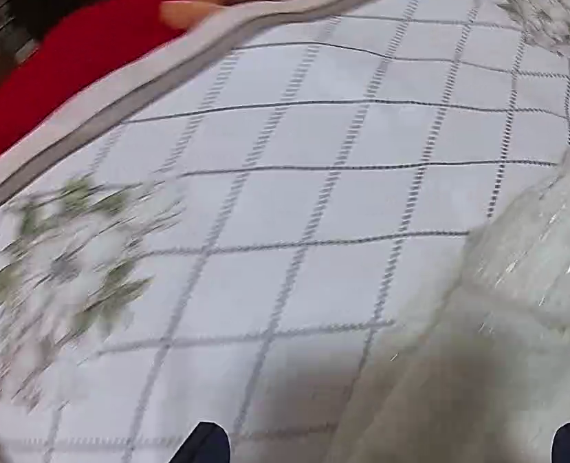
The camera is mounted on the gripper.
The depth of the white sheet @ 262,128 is 28.8 cm.
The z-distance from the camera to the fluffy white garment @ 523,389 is 19.5 cm.
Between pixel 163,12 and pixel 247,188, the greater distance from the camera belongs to pixel 163,12.
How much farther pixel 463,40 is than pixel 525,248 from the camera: 9.0 cm.
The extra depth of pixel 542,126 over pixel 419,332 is 7.5 cm.
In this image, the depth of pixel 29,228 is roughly 25.5 cm.
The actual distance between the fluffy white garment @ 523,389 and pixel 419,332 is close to 7.0 cm.
